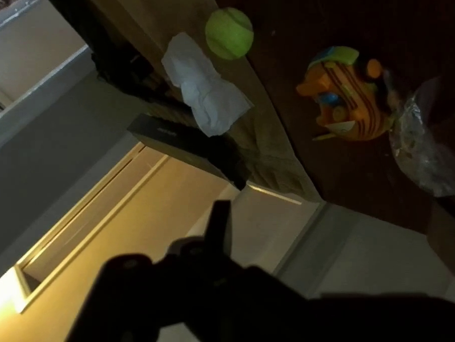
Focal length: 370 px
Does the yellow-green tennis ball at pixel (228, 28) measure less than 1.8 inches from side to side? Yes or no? no
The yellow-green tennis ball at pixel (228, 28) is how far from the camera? around 17.9 inches
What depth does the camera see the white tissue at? around 24.7 inches
